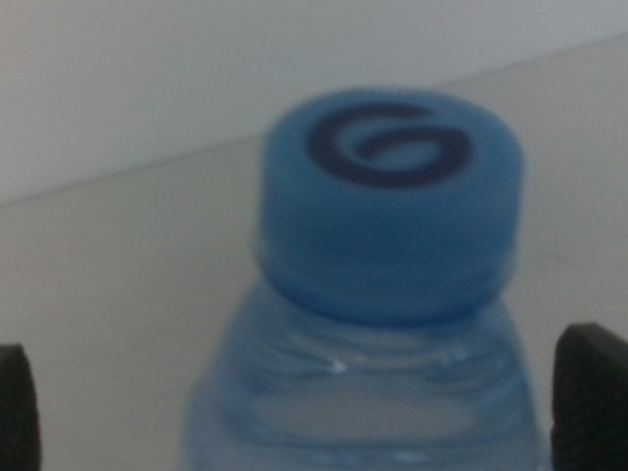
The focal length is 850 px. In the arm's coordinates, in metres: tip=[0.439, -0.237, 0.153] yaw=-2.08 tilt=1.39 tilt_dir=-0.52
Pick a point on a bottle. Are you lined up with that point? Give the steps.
Bottle: pixel (360, 417)
Going straight down, the gripper lands: below the image
Gap right in the image ≈ 0.029 m
Gap up in the image ≈ 0.114 m
Image right, in the arm's axes = (cos(yaw), sin(yaw)) = (cos(-2.08), sin(-2.08)) = (-0.487, -0.873)
Image up, in the arm's axes = (-sin(yaw), cos(yaw)) = (0.873, -0.487)
Move = gap right · image right + gap up · image up = 0.029 · (-0.487, -0.873) + 0.114 · (0.873, -0.487) = (0.085, -0.081) m
Goal = tip + move = (0.439, -0.237) + (0.085, -0.081) = (0.524, -0.318) m
Distance to move = √(0.085² + (-0.081)²) = 0.117 m
Lined up (within 0.02 m)? 0.117 ≥ 0.02, so no
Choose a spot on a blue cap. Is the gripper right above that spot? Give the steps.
Blue cap: pixel (390, 162)
Going straight down, the gripper lands: below the image
Gap right in the image ≈ 0.057 m
Gap up in the image ≈ 0.262 m
Image right, in the arm's axes = (cos(yaw), sin(yaw)) = (cos(-2.08), sin(-2.08)) = (-0.487, -0.873)
Image up, in the arm's axes = (-sin(yaw), cos(yaw)) = (0.873, -0.487)
Move = gap right · image right + gap up · image up = 0.057 · (-0.487, -0.873) + 0.262 · (0.873, -0.487) = (0.201, -0.177) m
Goal = tip + move = (0.439, -0.237) + (0.201, -0.177) = (0.640, -0.414) m
Distance to move = √(0.201² + (-0.177)²) = 0.268 m
Lined up (within 0.02 m)? 0.268 ≥ 0.02, so no
